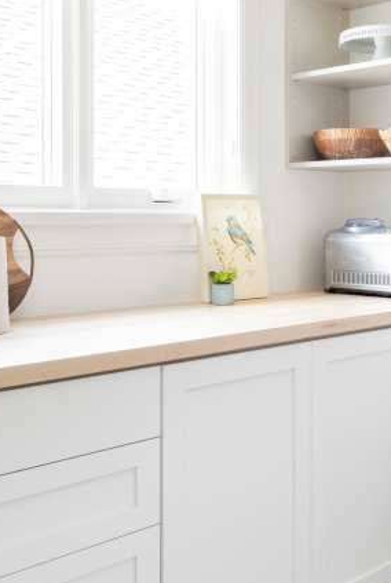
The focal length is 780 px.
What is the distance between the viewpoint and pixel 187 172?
253cm

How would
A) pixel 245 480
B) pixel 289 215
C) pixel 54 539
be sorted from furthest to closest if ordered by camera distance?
pixel 289 215 → pixel 245 480 → pixel 54 539

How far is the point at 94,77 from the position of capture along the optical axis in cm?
226

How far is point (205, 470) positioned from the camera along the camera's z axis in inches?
68.0

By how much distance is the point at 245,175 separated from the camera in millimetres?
2631

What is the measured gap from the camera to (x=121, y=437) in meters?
1.56

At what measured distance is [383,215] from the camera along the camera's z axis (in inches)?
111

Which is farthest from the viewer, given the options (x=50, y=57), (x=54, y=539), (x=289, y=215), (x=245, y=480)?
(x=289, y=215)

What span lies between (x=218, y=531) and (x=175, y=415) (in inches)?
12.0

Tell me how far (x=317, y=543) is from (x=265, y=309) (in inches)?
25.6

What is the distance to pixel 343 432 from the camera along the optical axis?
206 cm

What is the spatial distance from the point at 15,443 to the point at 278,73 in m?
1.77

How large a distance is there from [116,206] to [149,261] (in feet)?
0.64

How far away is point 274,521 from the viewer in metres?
1.89

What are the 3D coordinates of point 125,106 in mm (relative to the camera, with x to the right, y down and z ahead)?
(-211, -566, 2363)

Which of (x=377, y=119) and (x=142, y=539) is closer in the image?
(x=142, y=539)

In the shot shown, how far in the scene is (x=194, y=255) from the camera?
2.50 metres

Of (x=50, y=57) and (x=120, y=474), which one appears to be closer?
(x=120, y=474)

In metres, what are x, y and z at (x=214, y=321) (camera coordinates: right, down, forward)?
(0.05, 0.08, 1.98)

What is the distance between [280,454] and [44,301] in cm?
75

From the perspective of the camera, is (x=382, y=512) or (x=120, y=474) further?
(x=382, y=512)

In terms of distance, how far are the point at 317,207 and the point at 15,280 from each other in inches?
51.5

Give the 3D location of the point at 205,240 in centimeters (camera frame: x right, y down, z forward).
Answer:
(3, -16, 241)
